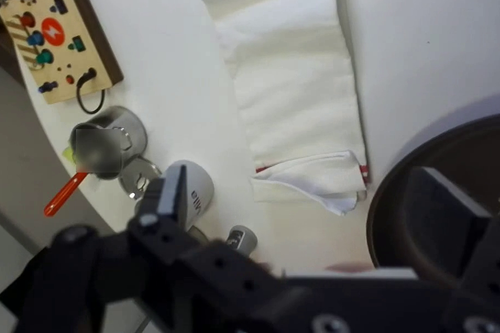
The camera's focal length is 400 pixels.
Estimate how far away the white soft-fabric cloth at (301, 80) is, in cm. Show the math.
Actual size ≈ 14.1 cm
Edges: (235, 91), (353, 73)
Apparent size = sqrt((353 - 235)^2 + (91 - 73)^2) = 119 px
Depth = focal length * actual size / apparent size = 400 * 14.1 / 119 = 47.4 cm
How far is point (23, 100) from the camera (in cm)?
170.8
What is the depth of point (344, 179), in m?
0.48
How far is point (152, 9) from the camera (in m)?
0.51
